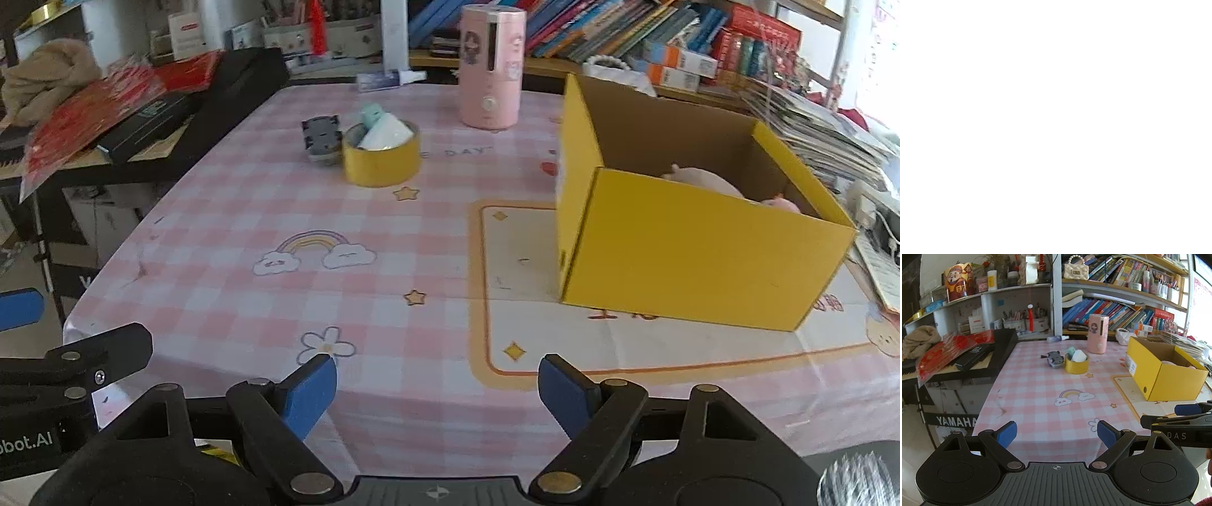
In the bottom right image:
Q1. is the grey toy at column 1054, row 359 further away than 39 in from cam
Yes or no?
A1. No

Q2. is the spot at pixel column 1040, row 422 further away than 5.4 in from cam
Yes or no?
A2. Yes

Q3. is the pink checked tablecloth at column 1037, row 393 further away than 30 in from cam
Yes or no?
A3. No

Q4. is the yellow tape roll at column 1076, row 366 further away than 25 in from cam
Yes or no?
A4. No

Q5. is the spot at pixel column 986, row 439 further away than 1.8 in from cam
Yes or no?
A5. Yes

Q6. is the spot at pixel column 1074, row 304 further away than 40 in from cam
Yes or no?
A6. No

